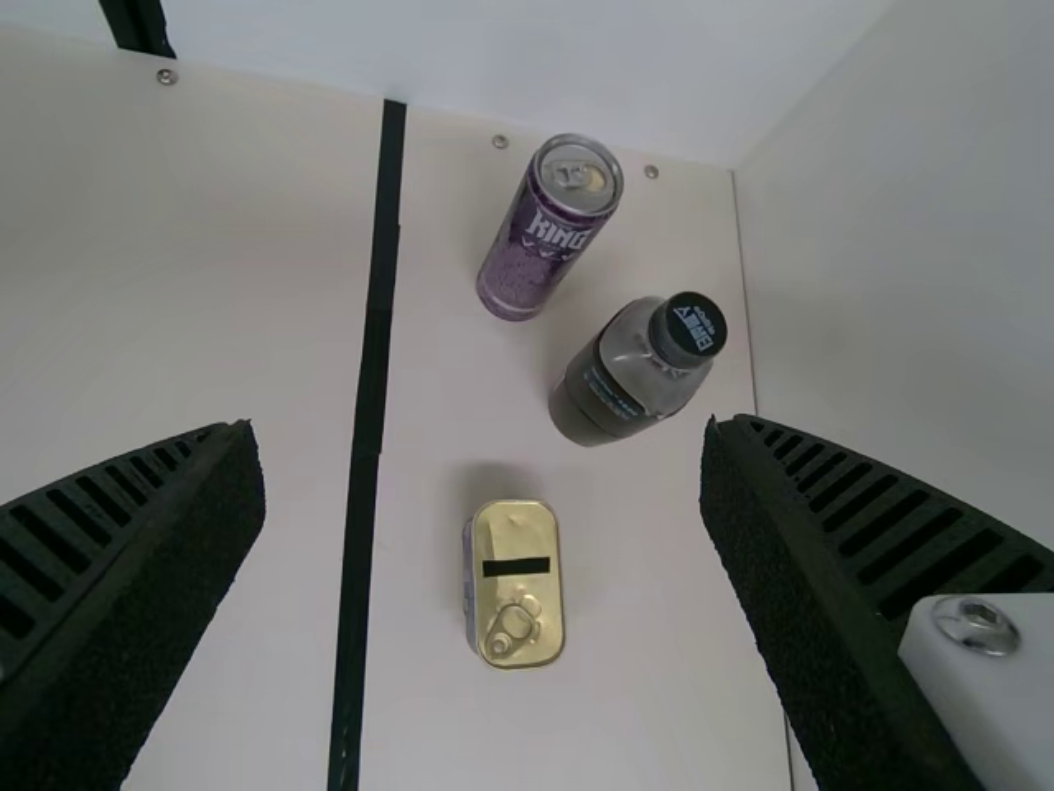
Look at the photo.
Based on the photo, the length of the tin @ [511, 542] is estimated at 98 mm.
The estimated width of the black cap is 41 mm.
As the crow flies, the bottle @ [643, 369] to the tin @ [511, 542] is 135 mm.
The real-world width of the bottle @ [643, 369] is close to 64 mm.
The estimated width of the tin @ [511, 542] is 59 mm.
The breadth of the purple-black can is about 52 mm.
